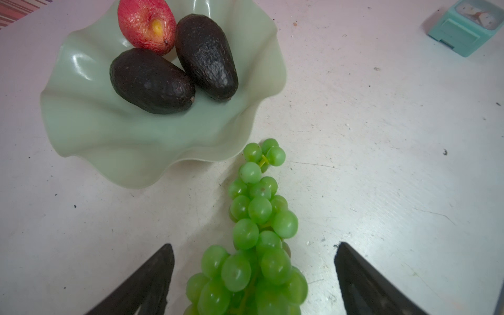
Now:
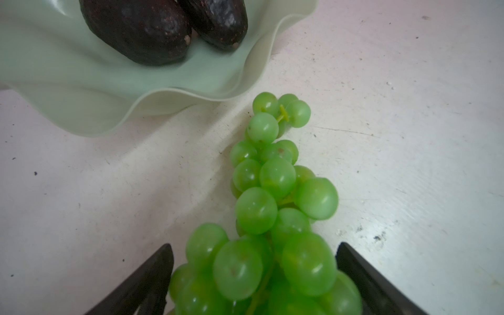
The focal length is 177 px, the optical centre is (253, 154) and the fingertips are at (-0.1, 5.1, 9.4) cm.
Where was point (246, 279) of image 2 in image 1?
[241, 278]
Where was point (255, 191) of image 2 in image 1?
[244, 222]
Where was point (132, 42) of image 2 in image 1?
[150, 103]
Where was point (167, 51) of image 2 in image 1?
[177, 108]
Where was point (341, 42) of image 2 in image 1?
[312, 90]
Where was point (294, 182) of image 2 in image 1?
[271, 213]
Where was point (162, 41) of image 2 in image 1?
[174, 103]
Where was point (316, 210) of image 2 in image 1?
[283, 232]
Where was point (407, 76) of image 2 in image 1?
[361, 118]
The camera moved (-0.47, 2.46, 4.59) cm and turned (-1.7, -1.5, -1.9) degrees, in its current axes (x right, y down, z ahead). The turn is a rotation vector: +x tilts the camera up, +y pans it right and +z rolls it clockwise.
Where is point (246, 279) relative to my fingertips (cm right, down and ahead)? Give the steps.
In image 1: (241, 278)
Lens distortion: small, but non-square pixels can throw off triangulation
Depth ≈ 5.9 cm
Right of the camera ≈ -0.2 cm
Down from the camera ≈ 3.9 cm
From the fingertips = (right, down, depth) − fingertips = (-0.2, 3.9, 5.9) − (-0.1, 5.1, 9.4) = (-0.1, -1.2, -3.5) cm
Between the fingers? no
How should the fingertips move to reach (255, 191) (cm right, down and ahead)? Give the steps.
In image 1: (244, 222)
Lens distortion: small, but non-square pixels can throw off triangulation
Depth ≈ 7.6 cm
Right of the camera = (x − centre x) × depth ÷ focal length = (255 − 253) × 7.6 ÷ 177 = 0.1 cm
Down from the camera = (y − centre y) × depth ÷ focal length = (191 − 154) × 7.6 ÷ 177 = 1.6 cm
From the fingertips = (right, down, depth) − fingertips = (0.1, 1.6, 7.6) − (-0.1, 5.1, 9.4) = (0.2, -3.5, -1.8) cm
Between the fingers? no
